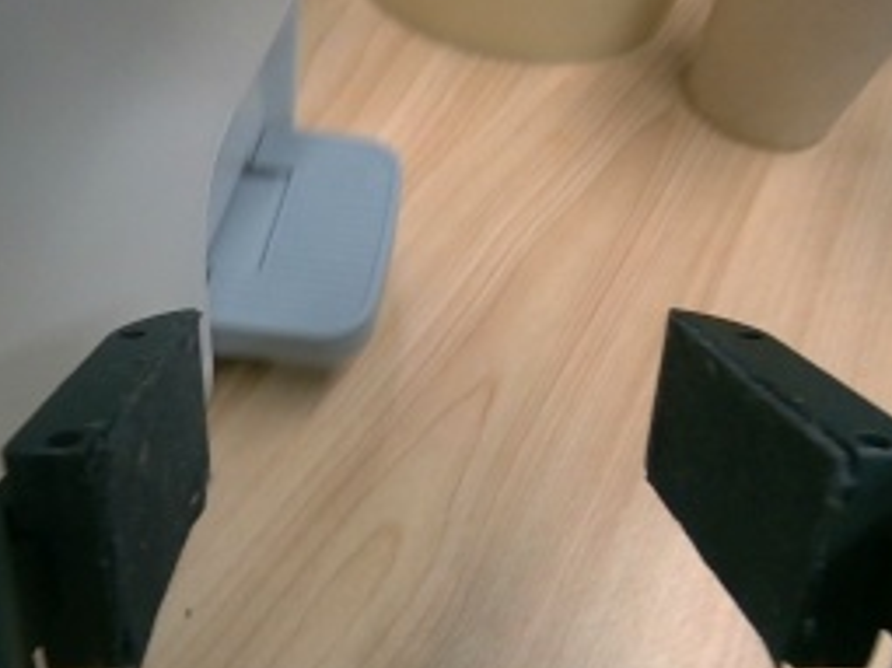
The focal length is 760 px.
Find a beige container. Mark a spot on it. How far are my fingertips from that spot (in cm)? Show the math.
Where the fingertips would meet: pixel (445, 398), depth ~ 11.2 cm
Beige container: pixel (543, 12), depth ~ 26.8 cm
Forward = object depth - fingertip depth = 26.8 - 11.2 = 15.6 cm
Right of the fingertips ~ 4.9 cm
Down from the fingertips ~ -13.4 cm
Straight-line distance = sqrt(forward**2 + right**2 + down**2) = sqrt(15.6**2 + 4.9**2 + (-13.4)**2) = 21.1 cm
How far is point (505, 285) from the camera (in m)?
0.22
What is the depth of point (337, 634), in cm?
15.6
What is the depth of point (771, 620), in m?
0.08
